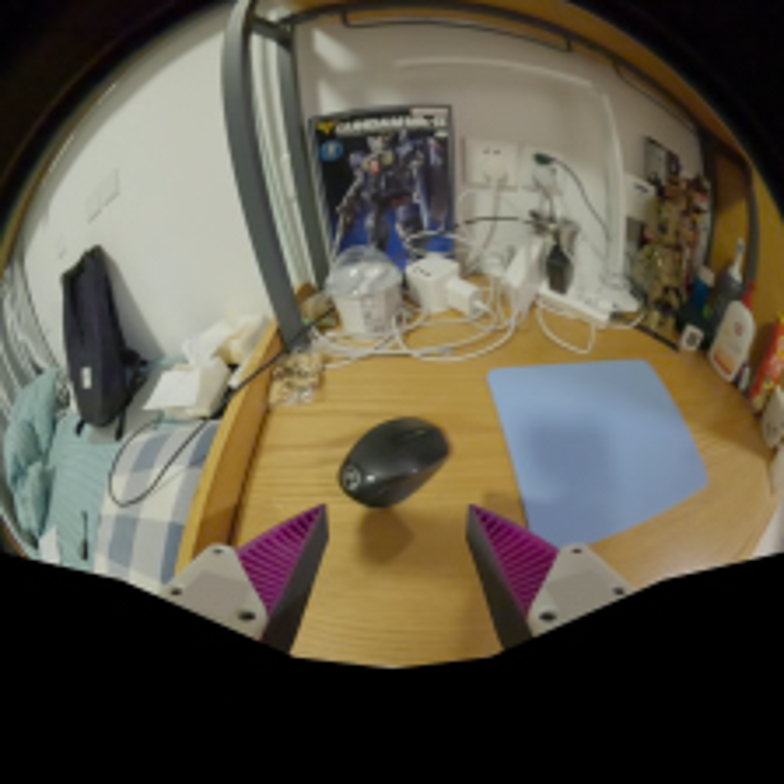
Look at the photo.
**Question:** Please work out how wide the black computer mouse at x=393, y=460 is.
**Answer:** approximately 6.1 cm

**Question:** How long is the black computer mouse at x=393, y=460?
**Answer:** approximately 8.9 cm

